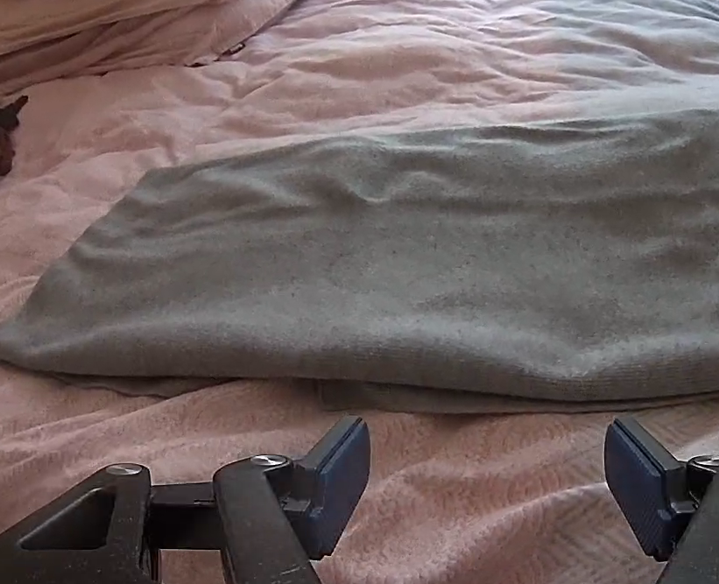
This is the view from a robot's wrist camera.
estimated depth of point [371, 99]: 626 mm
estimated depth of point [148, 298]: 370 mm
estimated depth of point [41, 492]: 255 mm
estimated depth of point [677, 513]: 82 mm
